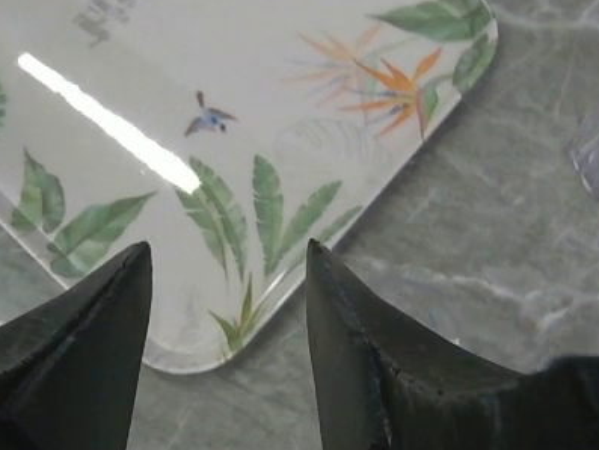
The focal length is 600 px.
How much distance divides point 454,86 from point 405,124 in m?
0.04

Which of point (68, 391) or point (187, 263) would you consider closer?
point (68, 391)

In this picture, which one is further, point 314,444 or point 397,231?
point 397,231

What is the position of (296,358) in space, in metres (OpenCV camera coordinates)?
(-0.002, 0.075, 0.342)

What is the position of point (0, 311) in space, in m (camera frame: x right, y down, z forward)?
(-0.176, 0.052, 0.339)

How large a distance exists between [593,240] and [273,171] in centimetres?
19.3

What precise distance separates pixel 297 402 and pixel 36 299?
0.16m

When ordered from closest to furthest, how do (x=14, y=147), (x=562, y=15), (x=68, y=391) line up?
(x=68, y=391)
(x=14, y=147)
(x=562, y=15)

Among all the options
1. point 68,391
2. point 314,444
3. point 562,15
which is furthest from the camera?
point 562,15

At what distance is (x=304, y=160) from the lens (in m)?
0.36

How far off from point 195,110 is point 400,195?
0.14 m

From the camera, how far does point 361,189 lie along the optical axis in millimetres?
360

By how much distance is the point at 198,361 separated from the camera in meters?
0.33

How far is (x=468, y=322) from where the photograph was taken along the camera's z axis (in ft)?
1.15

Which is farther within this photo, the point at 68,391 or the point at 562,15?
the point at 562,15

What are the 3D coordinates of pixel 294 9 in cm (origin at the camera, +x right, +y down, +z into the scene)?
(-0.3, -14.1, 38.2)

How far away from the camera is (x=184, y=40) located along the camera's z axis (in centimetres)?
37.3

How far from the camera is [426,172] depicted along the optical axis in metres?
0.37

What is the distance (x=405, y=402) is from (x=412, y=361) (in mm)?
23

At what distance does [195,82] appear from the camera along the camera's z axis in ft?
1.21

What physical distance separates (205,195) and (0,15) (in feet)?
0.62

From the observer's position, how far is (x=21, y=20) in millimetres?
371

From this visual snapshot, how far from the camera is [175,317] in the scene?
34.0 cm
